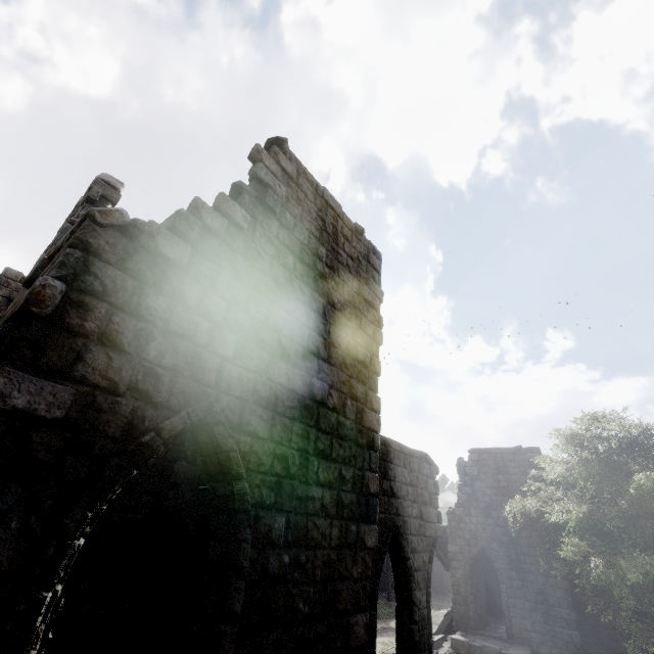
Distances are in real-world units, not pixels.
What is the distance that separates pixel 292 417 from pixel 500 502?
21092 mm

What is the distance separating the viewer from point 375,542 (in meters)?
5.90

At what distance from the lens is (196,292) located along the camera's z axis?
4.28m

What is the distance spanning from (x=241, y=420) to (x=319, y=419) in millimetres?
1617

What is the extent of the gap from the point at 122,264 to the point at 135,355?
3.37 ft

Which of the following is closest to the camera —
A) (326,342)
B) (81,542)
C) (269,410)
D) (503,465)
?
(81,542)

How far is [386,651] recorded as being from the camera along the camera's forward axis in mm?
16062

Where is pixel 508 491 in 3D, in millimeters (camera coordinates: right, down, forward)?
(11241, 10164, 20266)

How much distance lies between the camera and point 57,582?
2695 mm

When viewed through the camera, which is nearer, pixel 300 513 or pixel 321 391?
pixel 300 513

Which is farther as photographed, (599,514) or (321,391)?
(599,514)

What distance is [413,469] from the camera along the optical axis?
10156mm

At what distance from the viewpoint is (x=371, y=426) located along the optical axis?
263 inches

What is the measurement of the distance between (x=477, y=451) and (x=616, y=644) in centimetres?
1022

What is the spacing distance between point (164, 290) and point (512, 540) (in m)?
23.6

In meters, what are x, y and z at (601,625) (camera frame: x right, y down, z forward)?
(13.87, 15.11, 16.53)

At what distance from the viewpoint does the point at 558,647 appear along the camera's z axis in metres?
16.2

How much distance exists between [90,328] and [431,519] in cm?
1077

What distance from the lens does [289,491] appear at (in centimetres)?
470

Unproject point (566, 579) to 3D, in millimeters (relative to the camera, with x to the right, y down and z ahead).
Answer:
(12561, 13257, 17141)

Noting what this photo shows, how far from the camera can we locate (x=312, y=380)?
220 inches

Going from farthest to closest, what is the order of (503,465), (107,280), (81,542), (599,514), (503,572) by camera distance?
(503,465) → (503,572) → (599,514) → (107,280) → (81,542)

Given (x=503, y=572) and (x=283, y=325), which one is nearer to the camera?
(x=283, y=325)
